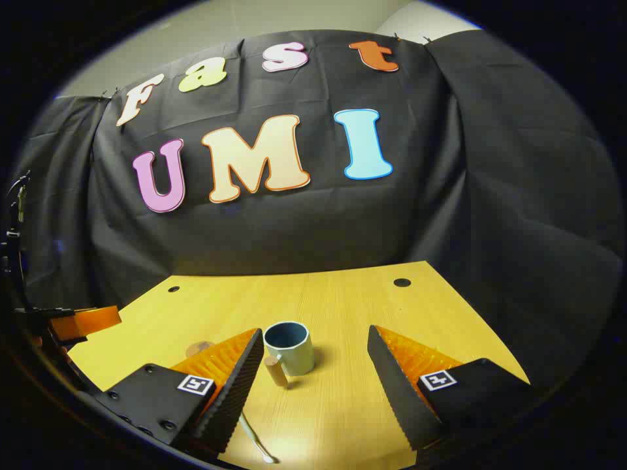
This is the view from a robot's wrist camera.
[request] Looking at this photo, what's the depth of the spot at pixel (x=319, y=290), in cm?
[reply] Looks like 57.3 centimeters.
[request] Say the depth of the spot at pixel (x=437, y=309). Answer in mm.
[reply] Looks like 404 millimeters.
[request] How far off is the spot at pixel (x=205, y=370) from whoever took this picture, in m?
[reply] 0.078 meters.
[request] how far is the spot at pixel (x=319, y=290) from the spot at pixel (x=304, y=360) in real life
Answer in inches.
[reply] Around 12.0 inches, point to point.
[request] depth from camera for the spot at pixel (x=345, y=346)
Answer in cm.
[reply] The depth is 34.2 centimeters.
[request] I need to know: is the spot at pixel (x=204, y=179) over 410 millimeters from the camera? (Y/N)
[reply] Y.
